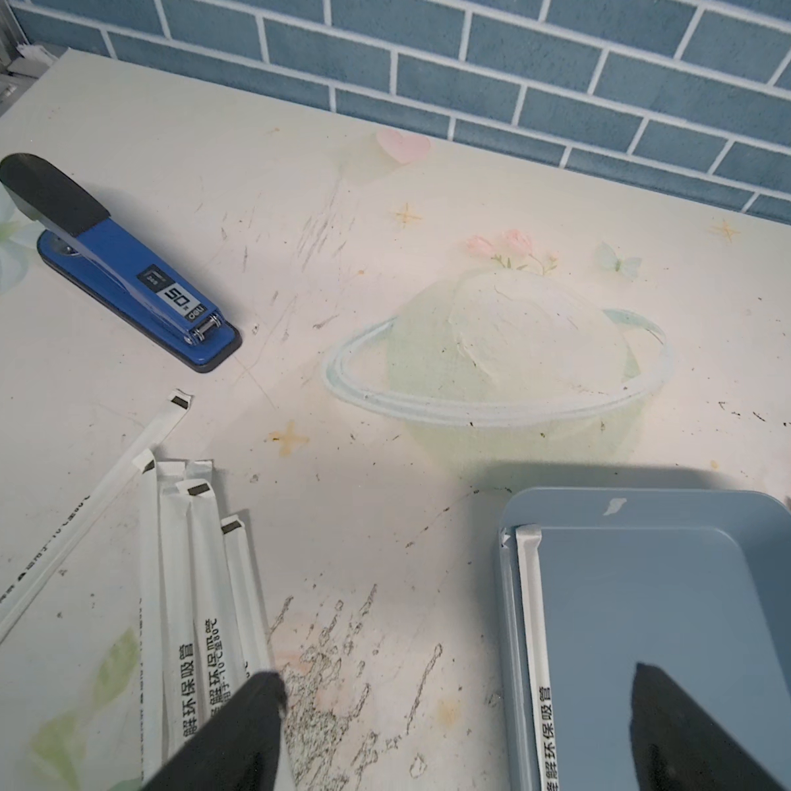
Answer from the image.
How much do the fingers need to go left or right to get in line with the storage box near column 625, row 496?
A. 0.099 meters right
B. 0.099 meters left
A
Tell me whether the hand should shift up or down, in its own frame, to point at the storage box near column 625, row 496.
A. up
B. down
B
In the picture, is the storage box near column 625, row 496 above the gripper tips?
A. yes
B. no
A
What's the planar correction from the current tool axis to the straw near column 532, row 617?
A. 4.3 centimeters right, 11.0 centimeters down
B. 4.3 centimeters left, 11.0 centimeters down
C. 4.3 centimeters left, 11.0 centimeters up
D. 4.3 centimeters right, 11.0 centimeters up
A
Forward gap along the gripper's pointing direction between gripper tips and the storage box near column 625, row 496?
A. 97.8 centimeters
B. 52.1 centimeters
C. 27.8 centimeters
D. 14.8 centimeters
D
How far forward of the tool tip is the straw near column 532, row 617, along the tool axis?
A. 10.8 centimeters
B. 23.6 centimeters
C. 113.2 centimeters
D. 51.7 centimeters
A
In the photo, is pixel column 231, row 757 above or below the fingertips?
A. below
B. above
A
